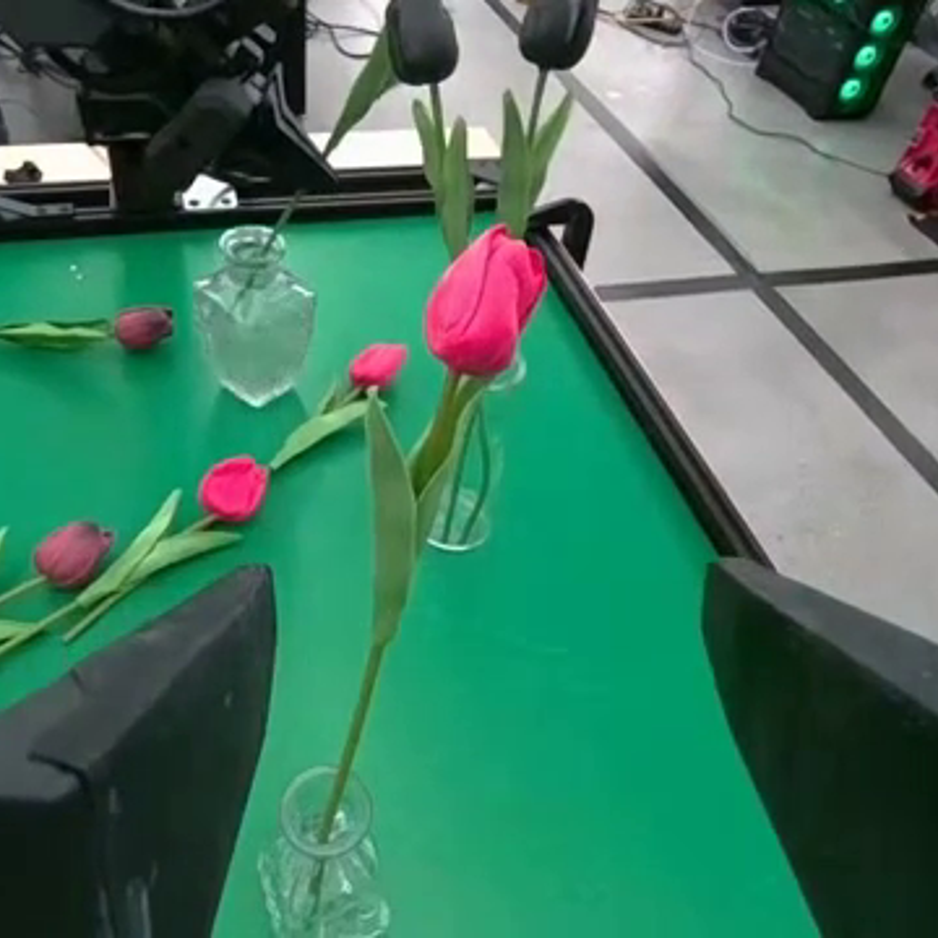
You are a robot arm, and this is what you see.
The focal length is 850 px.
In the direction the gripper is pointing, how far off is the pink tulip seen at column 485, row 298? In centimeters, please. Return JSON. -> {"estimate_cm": 15.7}
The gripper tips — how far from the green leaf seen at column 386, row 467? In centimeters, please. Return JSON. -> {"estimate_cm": 17.2}
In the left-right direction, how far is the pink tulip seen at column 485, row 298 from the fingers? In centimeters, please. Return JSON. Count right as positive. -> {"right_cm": 1.5}
